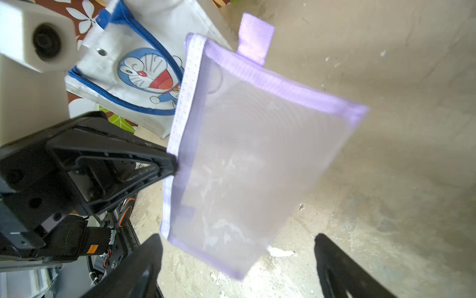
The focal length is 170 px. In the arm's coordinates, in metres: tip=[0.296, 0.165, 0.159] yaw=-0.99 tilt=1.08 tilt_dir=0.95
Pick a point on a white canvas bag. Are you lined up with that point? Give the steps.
White canvas bag: at (121, 49)
Going straight down, the gripper lands at: (306, 245)
Offset right in the image ~ -0.196 m
Offset up in the image ~ 0.266 m
Image right, in the arm's axes = (cos(yaw), sin(yaw)) = (cos(-0.99), sin(-0.99)) = (0.549, -0.836)
Image up, in the arm's axes = (-sin(yaw), cos(yaw)) = (0.836, 0.549)
Move = offset right * image right + offset up * image up = -0.196 * (0.549, -0.836) + 0.266 * (0.836, 0.549) = (0.115, 0.310) m
Goal = tip + move = (0.296, 0.165) + (0.115, 0.310) = (0.411, 0.475) m
Distance to move = sqrt(0.115**2 + 0.310**2) = 0.331 m
Lined up (within 0.02 m)? 0.331 >= 0.02, so no
